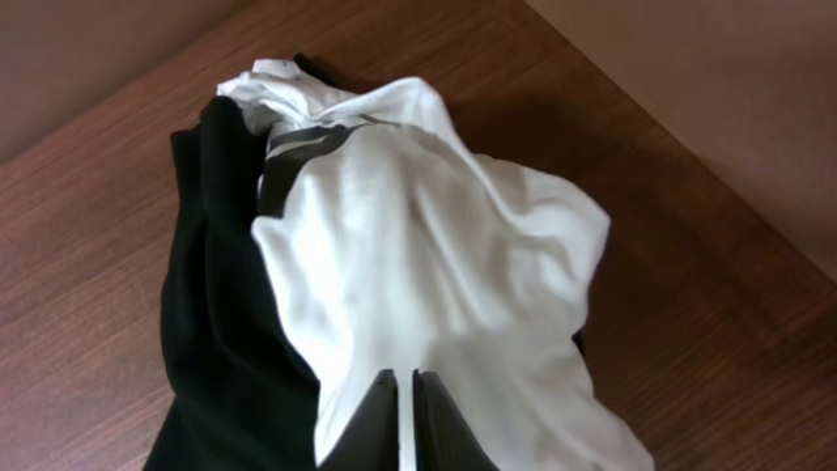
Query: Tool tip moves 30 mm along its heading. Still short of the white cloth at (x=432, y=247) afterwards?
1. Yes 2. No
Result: 1. Yes
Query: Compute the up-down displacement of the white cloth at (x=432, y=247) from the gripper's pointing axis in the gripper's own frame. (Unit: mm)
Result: 4 mm up.
